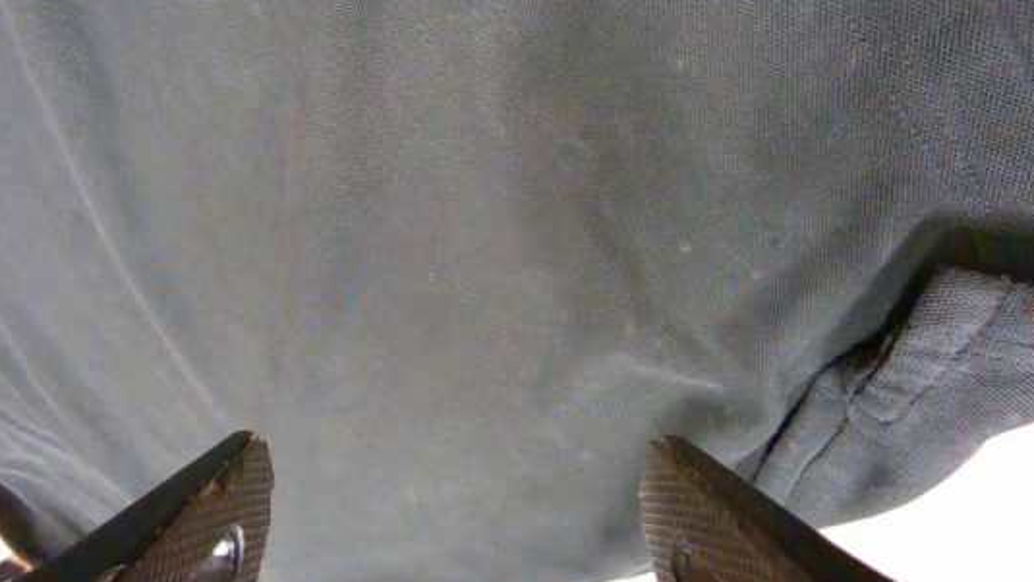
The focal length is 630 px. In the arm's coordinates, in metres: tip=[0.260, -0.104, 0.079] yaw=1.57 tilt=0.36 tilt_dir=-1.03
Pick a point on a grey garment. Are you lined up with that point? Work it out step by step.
Grey garment: at (445, 184)
Going straight down, the gripper lands at: (560, 186)
Gap right in the image ≈ -0.032 m
Gap up in the image ≈ -0.006 m
Image right, in the arm's axes = (cos(yaw), sin(yaw)) = (cos(1.57), sin(1.57)) = (0.001, 1.000)
Image up, in the arm's axes = (-sin(yaw), cos(yaw)) = (-1.000, 0.001)
Move = gap right * image right + gap up * image up = -0.032 * (0.001, 1.000) + (-0.006) * (-1.000, 0.001) = (0.006, -0.032) m
Goal = tip + move = (0.260, -0.104) + (0.006, -0.032) = (0.266, -0.136) m
Distance to move = sqrt(0.006^2 + (-0.032)^2) = 0.033 m
Lined up (within 0.02 m)? 0.033 >= 0.02, so no
